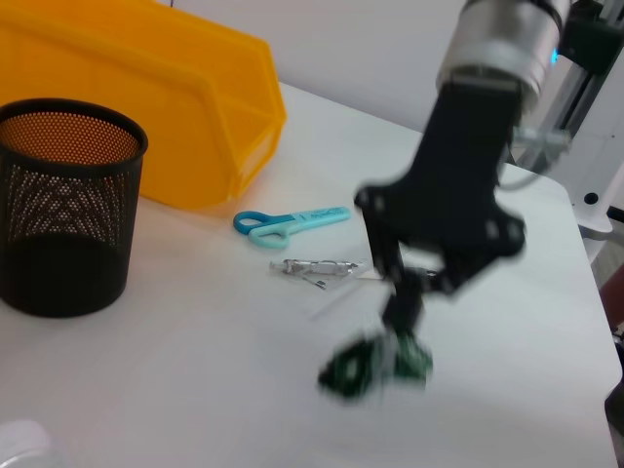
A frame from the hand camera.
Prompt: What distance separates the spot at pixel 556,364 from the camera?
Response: 17.8in.

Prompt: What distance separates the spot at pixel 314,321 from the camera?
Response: 16.4in.

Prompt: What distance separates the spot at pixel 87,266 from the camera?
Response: 13.5in.

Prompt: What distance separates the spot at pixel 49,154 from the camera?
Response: 14.6in.

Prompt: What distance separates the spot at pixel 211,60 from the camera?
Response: 20.7in.

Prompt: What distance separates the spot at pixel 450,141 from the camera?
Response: 13.8in.

